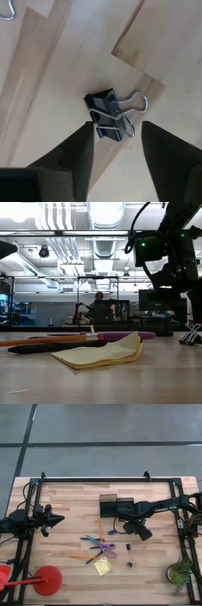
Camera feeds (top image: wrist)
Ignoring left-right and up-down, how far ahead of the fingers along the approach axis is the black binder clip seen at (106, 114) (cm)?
2.5

